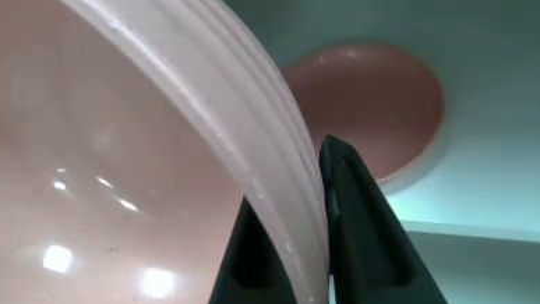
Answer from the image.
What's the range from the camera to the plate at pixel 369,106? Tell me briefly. 37.5 centimetres.
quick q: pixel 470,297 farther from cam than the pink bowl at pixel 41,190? yes
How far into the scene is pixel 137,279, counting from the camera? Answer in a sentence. That's 14.8 centimetres.
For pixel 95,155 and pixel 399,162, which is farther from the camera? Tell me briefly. Farther: pixel 399,162
